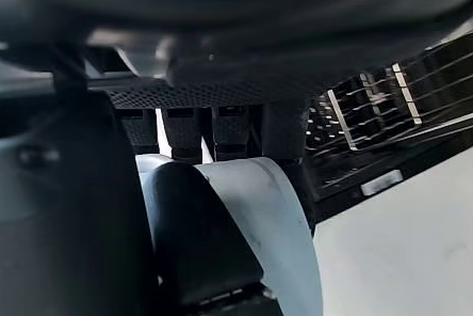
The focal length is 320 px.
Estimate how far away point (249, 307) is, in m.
0.070
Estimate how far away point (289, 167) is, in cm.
11.7
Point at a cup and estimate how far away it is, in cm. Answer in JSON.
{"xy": [279, 226], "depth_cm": 9.7}
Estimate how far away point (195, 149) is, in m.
0.144
